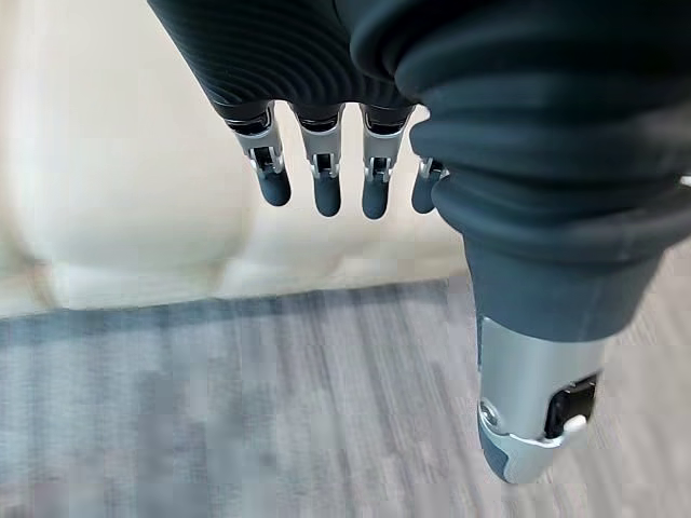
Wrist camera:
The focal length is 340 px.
3D distance between the spot at (432, 367) and the spot at (497, 41):
33 inches
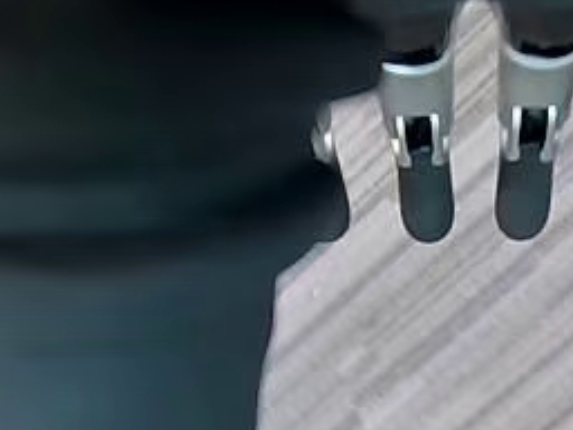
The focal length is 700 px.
3D distance between the spot at (558, 386) and the spot at (303, 316):
16 inches
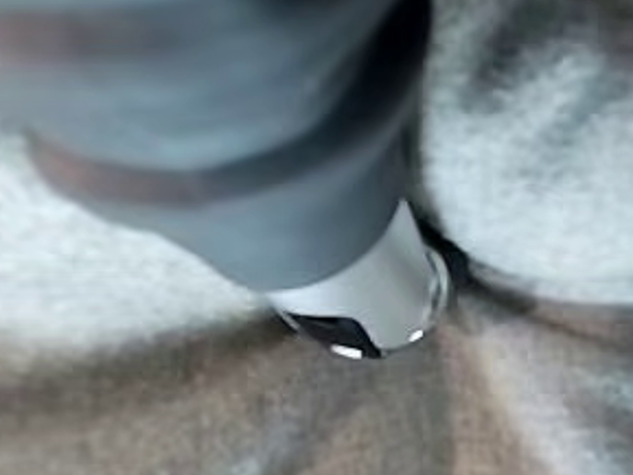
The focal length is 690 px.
3D distance between the spot at (588, 401) and the spot at (213, 406):
2 inches
